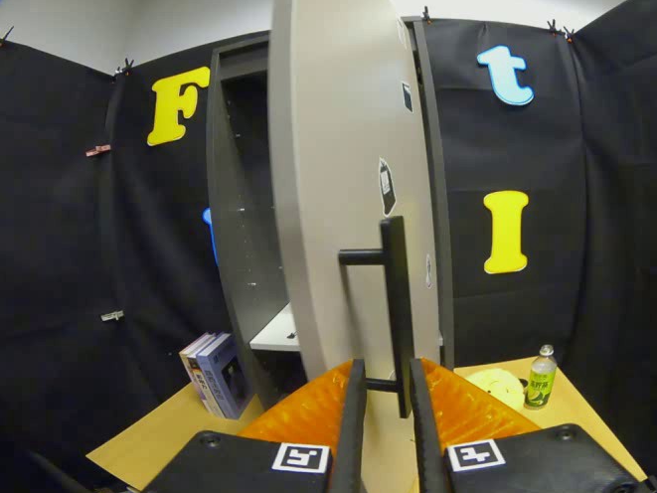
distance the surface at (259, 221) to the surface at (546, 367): 69 centimetres
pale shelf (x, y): (275, 332)
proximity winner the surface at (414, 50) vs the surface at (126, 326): the surface at (414, 50)
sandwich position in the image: sandwich not visible
